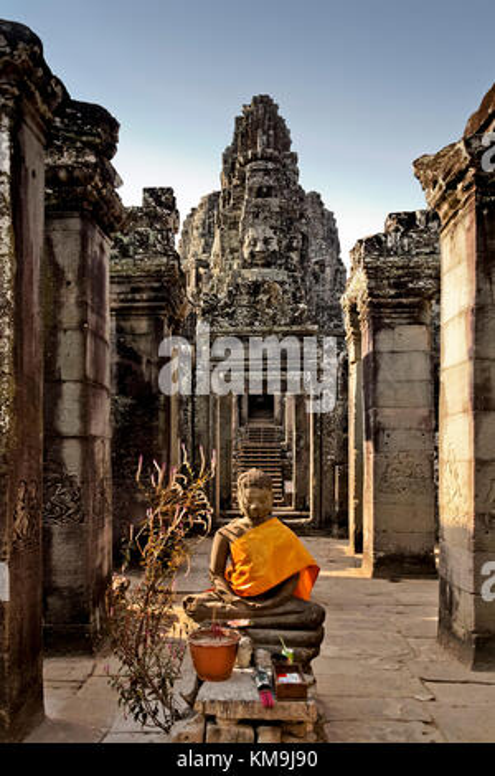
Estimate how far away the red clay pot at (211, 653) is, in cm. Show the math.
Opposite edges: (214, 625), (214, 682)
True span ≈ 30.2 cm
Span in the image = 682 - 625 = 57 px
Focal length ≈ 610 px
Depth = focal length * true span / span in the image = 610 * 30.2 / 57 = 323.2 cm
